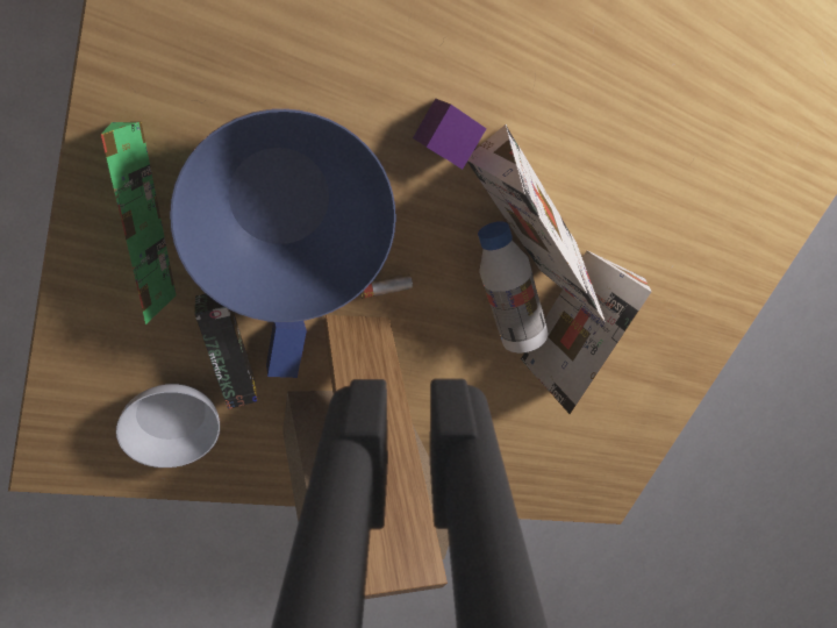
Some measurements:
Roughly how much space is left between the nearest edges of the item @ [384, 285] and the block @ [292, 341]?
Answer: ~58mm
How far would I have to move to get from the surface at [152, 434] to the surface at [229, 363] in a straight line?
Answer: ~121mm
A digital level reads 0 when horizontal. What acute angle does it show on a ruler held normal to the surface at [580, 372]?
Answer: ~0 deg
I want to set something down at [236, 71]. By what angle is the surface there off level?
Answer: ~0 deg
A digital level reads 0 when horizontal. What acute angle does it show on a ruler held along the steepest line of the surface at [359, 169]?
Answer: ~61 deg
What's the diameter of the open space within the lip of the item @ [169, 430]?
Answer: ~83mm
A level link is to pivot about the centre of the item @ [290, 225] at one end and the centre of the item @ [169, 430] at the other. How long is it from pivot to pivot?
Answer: ~233mm
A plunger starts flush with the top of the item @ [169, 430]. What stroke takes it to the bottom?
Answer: ~25mm
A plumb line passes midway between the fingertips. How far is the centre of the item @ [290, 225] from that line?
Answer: ~45mm
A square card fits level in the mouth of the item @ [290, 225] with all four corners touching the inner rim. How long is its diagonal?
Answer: ~158mm
